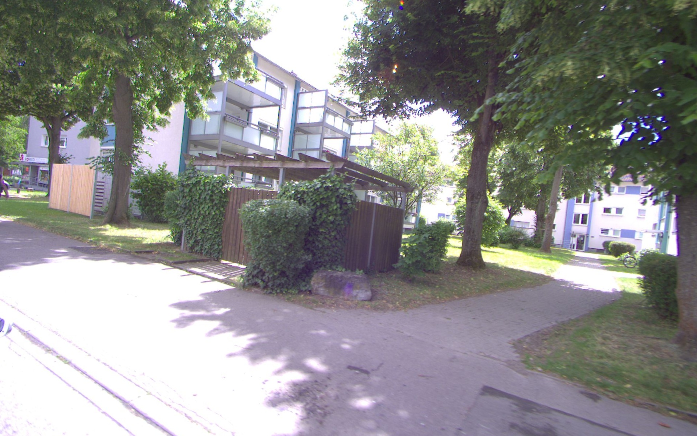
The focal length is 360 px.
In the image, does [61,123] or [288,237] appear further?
[61,123]

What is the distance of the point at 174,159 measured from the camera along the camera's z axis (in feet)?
57.5

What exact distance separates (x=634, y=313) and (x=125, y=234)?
1308 cm

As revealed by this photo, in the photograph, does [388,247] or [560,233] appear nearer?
[388,247]

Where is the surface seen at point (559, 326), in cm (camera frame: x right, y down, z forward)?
(355, 160, 607)

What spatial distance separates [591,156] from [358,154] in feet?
69.3

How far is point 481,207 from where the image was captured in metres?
10.8

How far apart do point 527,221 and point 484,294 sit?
48.7 meters

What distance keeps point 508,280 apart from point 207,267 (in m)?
7.77

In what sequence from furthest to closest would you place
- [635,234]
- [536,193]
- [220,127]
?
[635,234] → [536,193] → [220,127]

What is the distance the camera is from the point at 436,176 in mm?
24693

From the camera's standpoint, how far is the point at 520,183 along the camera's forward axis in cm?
3381

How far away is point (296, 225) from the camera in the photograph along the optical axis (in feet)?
19.2

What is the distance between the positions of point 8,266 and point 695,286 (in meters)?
10.2

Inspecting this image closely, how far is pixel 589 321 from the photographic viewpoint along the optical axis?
20.8 feet

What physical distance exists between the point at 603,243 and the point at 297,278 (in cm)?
5184

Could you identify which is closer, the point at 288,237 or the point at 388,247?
the point at 288,237

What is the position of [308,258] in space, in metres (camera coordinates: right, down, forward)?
(-0.69, 0.48, 5.96)

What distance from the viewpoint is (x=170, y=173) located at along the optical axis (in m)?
17.7

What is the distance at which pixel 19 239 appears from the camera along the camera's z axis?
8.44 m

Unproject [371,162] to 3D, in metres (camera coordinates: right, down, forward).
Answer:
(1.63, -4.88, 27.87)

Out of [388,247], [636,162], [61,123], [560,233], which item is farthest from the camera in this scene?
[560,233]

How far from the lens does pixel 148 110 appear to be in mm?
14119
